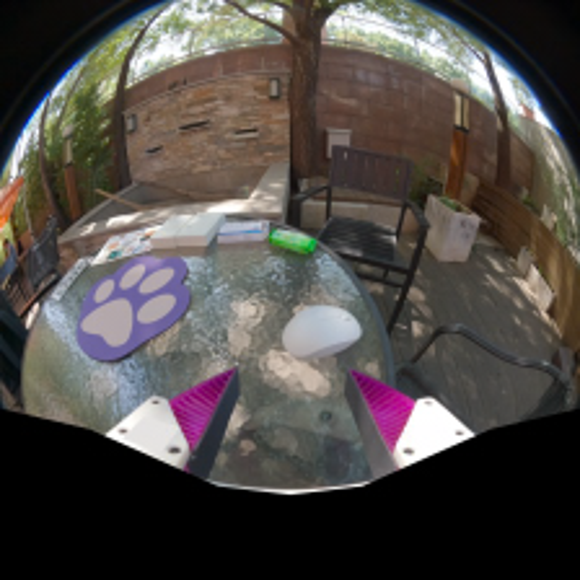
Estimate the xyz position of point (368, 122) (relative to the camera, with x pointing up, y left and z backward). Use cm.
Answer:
(235.1, -111.2, -240.0)

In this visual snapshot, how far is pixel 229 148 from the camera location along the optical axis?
2.53m

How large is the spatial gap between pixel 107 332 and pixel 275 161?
2.98m

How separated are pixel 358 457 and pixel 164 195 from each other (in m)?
3.75

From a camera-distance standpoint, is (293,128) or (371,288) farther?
(293,128)

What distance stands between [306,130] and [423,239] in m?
2.34

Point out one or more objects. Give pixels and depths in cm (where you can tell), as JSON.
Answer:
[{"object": "round glass table", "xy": [247, 299]}, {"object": "brick wall", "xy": [221, 110], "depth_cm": 213.3}, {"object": "black metal chair", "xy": [368, 221]}, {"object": "tree trunk", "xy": [306, 78]}, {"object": "white computer mouse", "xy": [322, 330], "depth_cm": 24.1}]

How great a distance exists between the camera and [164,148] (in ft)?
7.94

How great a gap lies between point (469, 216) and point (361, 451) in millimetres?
2177

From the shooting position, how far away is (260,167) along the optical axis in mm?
2678

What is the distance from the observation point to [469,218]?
1.47 m

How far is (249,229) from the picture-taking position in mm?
458

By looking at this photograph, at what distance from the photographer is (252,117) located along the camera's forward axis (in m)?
2.25

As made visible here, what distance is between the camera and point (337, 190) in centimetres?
226.9

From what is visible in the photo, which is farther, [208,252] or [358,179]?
[358,179]

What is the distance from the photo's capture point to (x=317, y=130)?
253.2cm

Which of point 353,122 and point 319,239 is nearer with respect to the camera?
point 319,239

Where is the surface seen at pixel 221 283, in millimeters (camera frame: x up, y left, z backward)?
(9, 111, -353)
